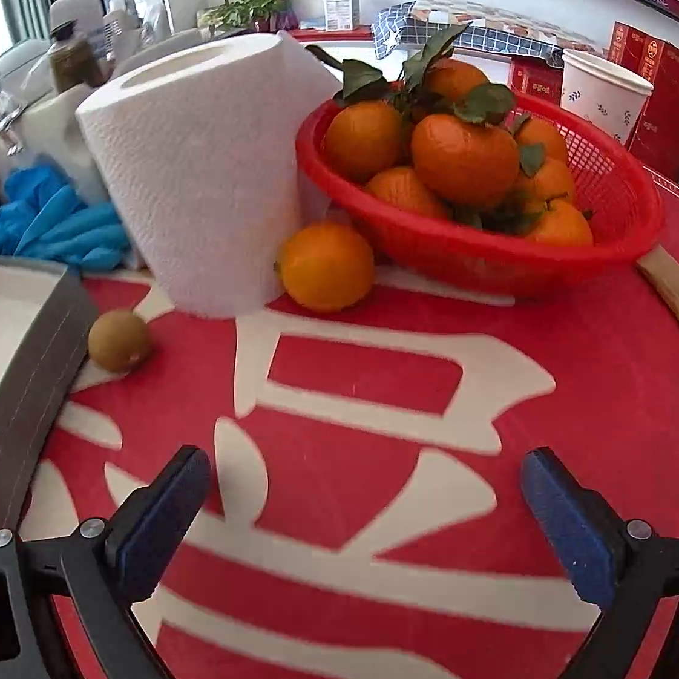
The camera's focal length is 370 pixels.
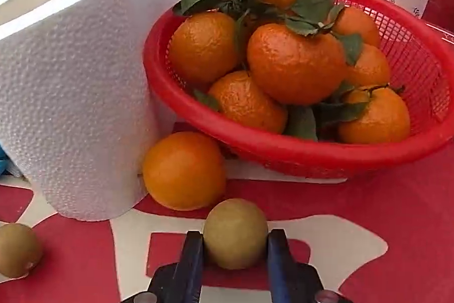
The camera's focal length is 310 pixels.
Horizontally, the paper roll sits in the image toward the left.
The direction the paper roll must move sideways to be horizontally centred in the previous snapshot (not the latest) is right.
